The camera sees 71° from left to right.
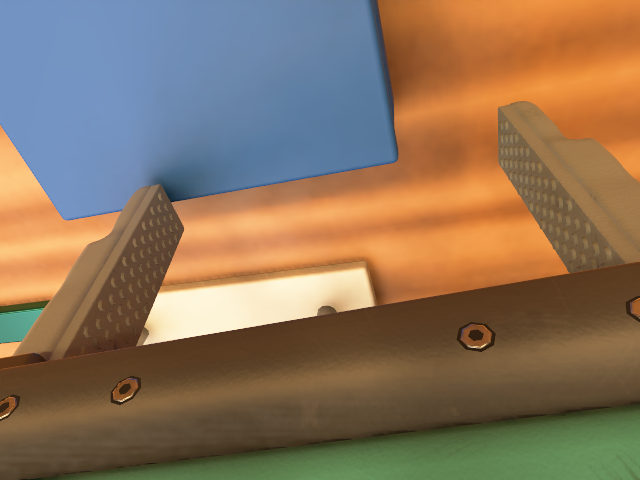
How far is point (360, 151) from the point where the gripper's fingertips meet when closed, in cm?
1.5

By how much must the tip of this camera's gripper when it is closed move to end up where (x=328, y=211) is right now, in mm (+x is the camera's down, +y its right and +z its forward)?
(10, 2, 52)

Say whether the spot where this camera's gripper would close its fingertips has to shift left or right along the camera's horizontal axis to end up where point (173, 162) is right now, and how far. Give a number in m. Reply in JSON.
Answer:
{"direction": "left", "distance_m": 0.052}

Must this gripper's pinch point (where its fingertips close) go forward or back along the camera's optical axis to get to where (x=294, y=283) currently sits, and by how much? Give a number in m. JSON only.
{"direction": "forward", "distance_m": 0.069}

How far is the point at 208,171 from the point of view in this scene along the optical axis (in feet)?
0.502

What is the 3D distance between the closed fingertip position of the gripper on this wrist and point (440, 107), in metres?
0.055

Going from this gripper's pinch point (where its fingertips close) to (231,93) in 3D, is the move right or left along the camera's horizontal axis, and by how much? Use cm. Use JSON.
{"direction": "left", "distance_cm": 2.9}

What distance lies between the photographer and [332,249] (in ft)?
0.707

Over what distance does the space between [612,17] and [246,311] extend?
0.195 meters

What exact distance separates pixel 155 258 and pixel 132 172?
0.037 metres

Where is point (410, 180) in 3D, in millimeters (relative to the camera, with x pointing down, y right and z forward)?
(-25, 38, 190)

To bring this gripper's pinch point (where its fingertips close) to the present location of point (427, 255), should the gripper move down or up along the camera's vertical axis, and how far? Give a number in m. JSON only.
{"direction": "down", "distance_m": 0.030}

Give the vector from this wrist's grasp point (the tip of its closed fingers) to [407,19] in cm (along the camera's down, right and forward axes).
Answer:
(-5.3, 2.8, 0.4)

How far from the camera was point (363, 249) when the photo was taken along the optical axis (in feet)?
0.700

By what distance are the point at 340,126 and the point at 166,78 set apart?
5.5cm

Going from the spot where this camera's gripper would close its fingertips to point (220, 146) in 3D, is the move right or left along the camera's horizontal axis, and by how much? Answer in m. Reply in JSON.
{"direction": "left", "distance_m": 0.035}

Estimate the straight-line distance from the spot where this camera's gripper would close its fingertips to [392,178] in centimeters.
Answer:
4.8

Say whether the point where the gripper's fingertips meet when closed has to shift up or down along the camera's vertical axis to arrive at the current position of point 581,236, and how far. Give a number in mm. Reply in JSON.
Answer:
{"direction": "down", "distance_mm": 22}

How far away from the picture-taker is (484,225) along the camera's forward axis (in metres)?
0.198

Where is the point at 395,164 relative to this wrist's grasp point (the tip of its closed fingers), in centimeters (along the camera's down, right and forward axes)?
(-0.9, 2.9, 3.5)
